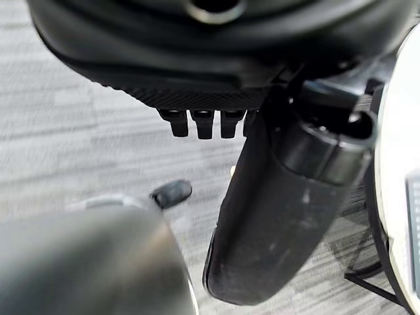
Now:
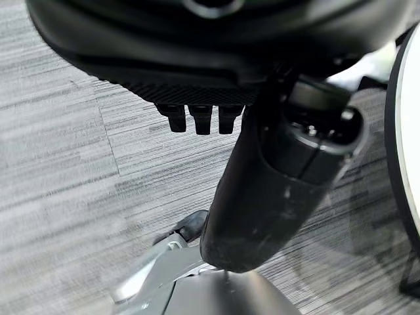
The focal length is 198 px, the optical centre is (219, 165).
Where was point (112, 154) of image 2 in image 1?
[91, 105]
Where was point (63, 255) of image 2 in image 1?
[23, 205]
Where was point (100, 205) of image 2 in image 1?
[72, 158]
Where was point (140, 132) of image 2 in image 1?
hidden
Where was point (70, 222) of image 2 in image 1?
[35, 171]
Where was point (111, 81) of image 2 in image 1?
on the gripper
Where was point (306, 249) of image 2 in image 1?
hidden
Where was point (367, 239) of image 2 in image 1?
hidden
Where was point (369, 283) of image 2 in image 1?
[320, 265]
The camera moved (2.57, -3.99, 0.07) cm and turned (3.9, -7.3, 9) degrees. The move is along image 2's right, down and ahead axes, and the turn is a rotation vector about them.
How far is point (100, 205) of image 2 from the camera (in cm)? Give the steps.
Match in image 1: (72, 158)
Lens distortion: small
With the camera's turn undone = (72, 158) rotated by (-3.9, 7.3, -9) degrees = (109, 191)
Shift in y = 191 − 205 = -14 px
Pixels from centre = 191 − 165 = 26 px
Depth = (focal length × move down − pixels from centre × move ahead) ÷ shift = (198 × (-3.99) − 26 × 0.07) ÷ (-14) = (-790.02 − 1.82) ÷ (-14) = -791.84 ÷ (-14) = 56.6 cm
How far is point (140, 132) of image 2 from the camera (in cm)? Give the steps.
Match in image 1: hidden, so can't triangulate
Depth by eye ≈ 62.1 cm
